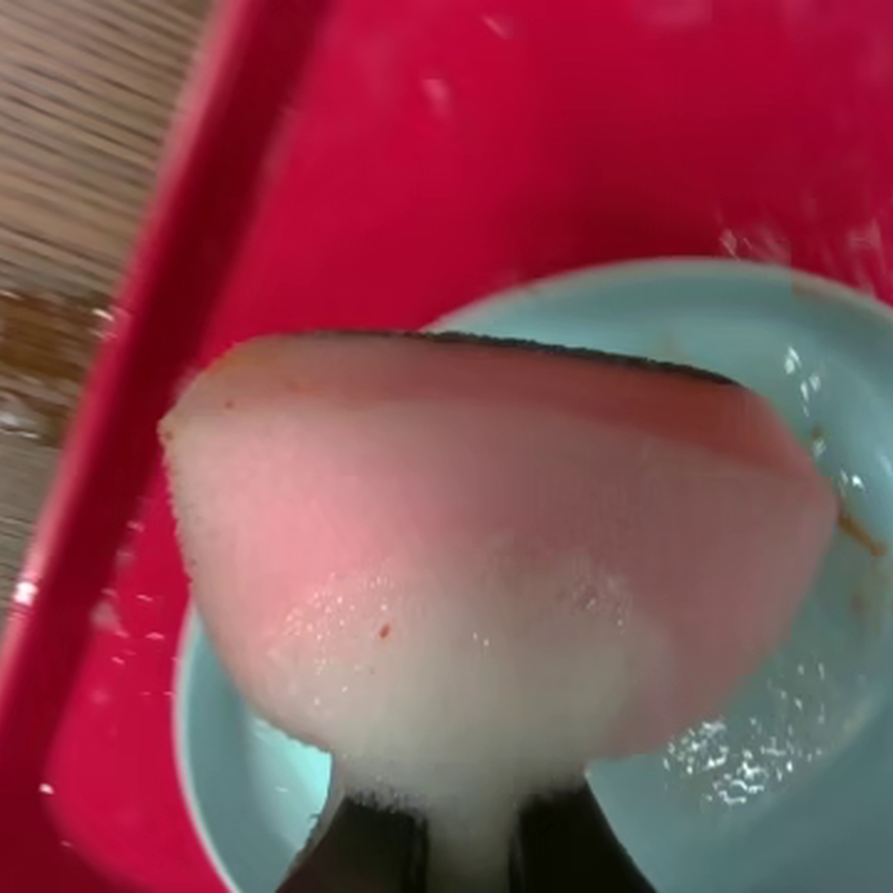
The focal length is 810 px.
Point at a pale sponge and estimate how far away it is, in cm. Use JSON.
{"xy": [504, 524], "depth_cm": 7.0}
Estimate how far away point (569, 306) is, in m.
0.152
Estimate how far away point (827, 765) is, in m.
0.202
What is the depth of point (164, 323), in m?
0.143
